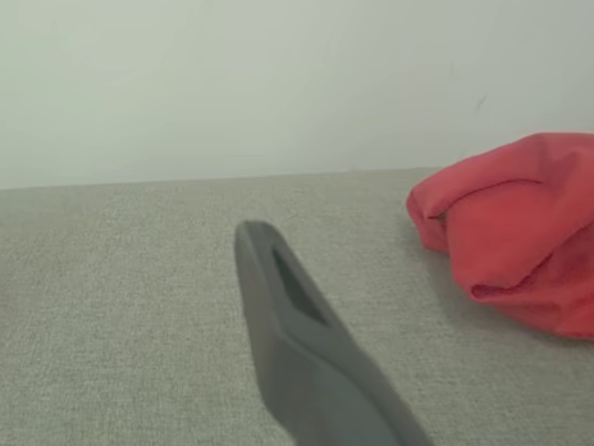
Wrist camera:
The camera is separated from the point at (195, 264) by 15.6 inches.
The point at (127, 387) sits 11.8 inches from the camera.
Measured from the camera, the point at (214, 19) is 24.9 inches away.
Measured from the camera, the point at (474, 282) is 13.2 inches away.
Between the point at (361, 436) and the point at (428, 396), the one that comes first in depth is the point at (361, 436).
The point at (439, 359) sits 13.0 inches from the camera.
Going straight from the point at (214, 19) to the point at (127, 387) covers 17.4 inches.
